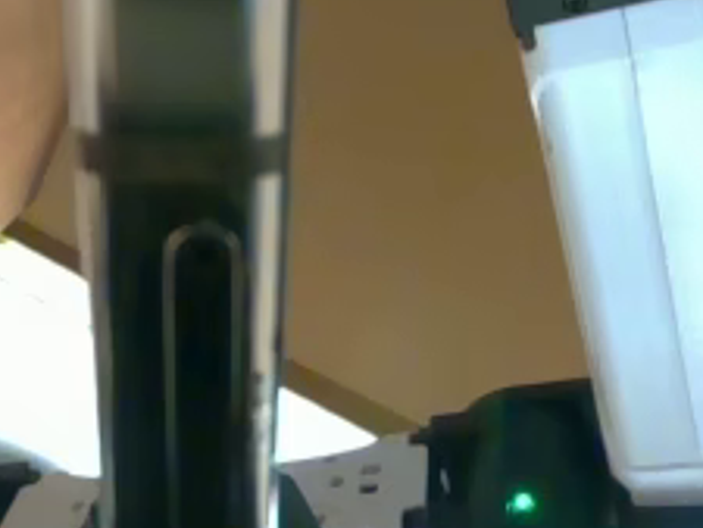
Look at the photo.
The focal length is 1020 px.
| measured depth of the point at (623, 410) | 35.2 cm |
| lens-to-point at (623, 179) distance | 31.2 cm |
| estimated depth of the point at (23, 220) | 97.0 cm |
